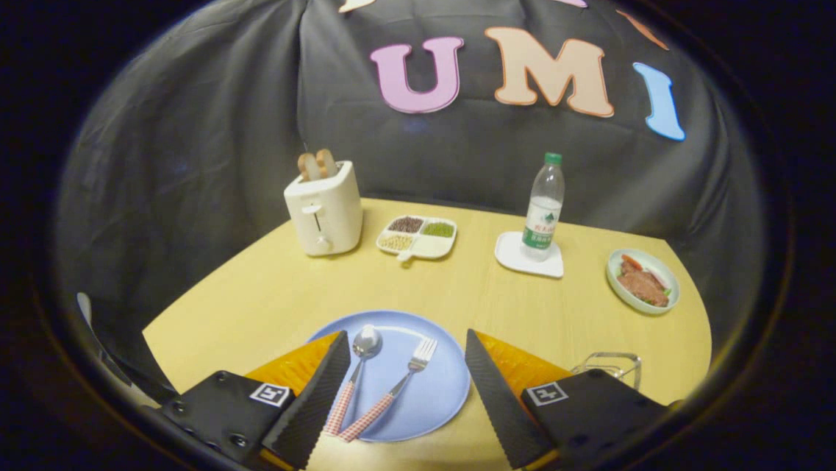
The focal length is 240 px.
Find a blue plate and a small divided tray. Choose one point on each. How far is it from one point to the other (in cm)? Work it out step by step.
Blue plate: at (427, 405), depth ≈ 20.4 cm
Small divided tray: at (404, 241), depth ≈ 50.6 cm
Gap in the image plane ≈ 20.8 cm
Depth gap = 50.6 − 20.4 = 30.2 cm
Total distance = √(gap in the image plane² + depth gap²) = √(20.8² + 30.2²) = 36.7 cm
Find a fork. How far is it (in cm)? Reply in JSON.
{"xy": [424, 351], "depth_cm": 27.4}
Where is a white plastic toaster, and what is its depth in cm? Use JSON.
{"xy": [323, 200], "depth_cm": 42.2}
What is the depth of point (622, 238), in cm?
47.7
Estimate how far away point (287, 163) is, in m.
0.799
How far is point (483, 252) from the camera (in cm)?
48.0
